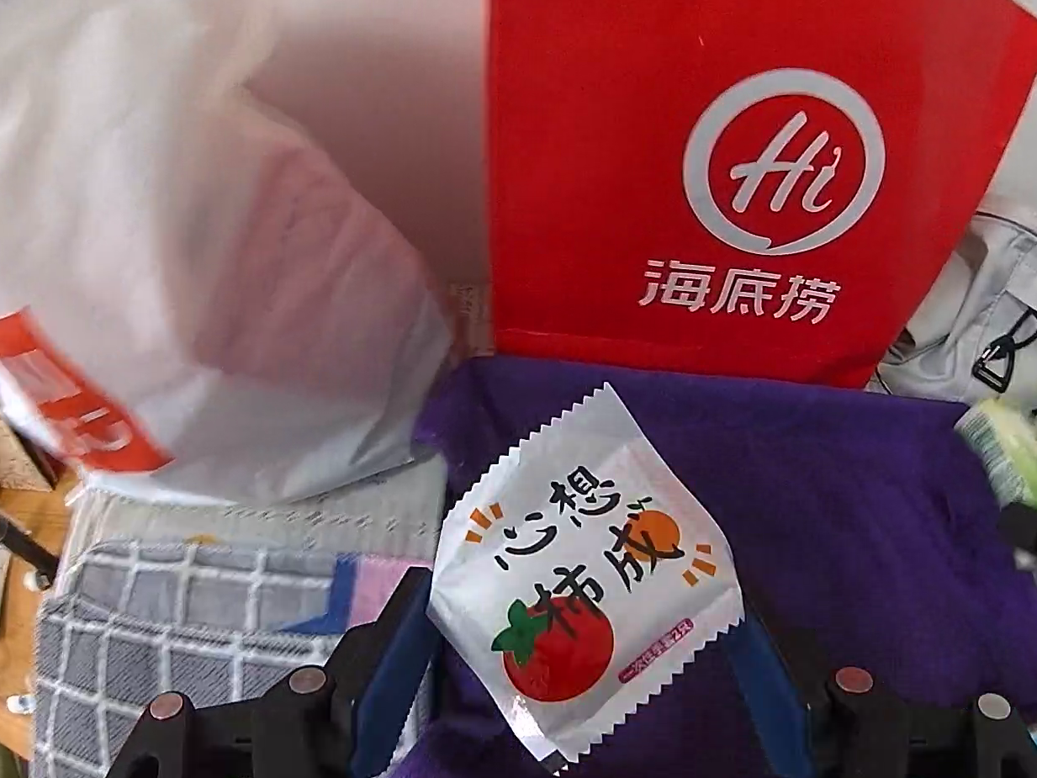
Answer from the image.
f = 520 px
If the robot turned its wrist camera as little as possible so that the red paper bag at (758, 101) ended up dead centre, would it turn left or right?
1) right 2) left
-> 1)
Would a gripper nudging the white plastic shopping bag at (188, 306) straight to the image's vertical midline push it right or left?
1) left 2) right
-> 2)
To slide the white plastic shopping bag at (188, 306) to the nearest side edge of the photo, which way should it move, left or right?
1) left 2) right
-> 1)
